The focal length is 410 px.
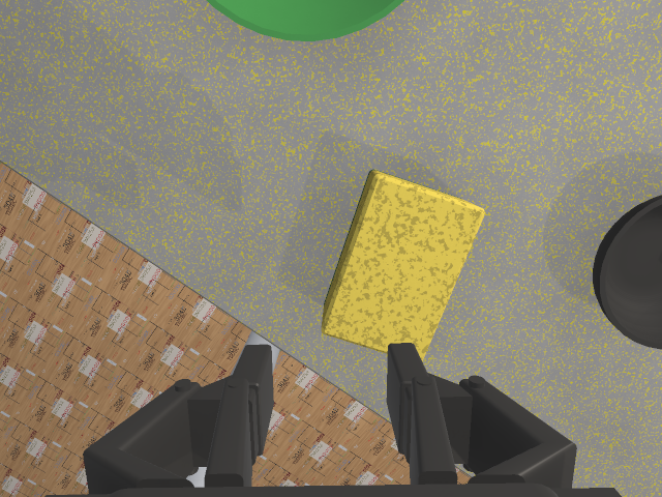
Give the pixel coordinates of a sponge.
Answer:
[398, 264]

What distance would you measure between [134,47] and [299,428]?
117.6cm

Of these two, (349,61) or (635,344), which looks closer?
(349,61)

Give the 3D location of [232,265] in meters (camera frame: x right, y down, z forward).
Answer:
(-0.061, 0.010, 0.253)

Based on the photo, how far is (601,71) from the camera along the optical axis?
0.221 m

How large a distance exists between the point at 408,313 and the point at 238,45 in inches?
6.68

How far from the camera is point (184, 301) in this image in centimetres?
112.3

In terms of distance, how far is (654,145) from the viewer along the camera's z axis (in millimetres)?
229

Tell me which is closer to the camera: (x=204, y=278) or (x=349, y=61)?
(x=349, y=61)

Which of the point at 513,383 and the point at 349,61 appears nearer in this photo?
the point at 349,61

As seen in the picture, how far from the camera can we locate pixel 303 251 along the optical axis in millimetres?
249

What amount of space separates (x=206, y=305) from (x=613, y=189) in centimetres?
103.9

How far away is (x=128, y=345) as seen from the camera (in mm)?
1160

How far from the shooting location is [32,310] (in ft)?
3.745

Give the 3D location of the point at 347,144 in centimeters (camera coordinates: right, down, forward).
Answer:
(0.9, -5.9, 23.3)

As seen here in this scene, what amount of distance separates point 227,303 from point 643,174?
0.256m

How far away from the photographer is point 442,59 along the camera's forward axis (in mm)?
221

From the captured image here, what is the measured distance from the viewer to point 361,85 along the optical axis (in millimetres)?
225
